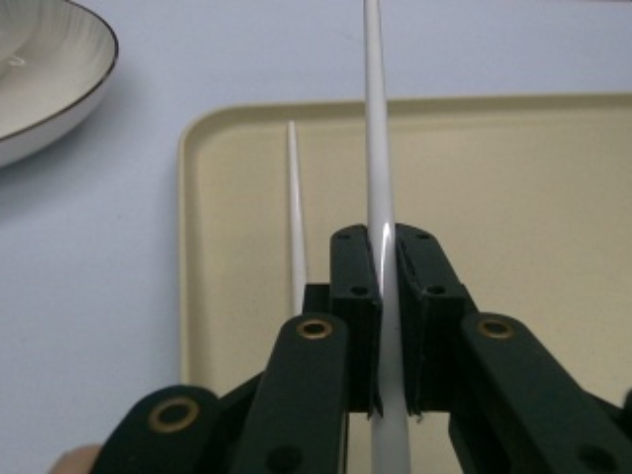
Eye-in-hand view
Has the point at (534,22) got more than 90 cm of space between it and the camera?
Nope
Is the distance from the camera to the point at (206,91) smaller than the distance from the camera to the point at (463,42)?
Yep
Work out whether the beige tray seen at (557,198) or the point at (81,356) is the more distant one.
The beige tray seen at (557,198)
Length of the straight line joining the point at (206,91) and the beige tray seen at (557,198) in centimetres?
21.4 cm
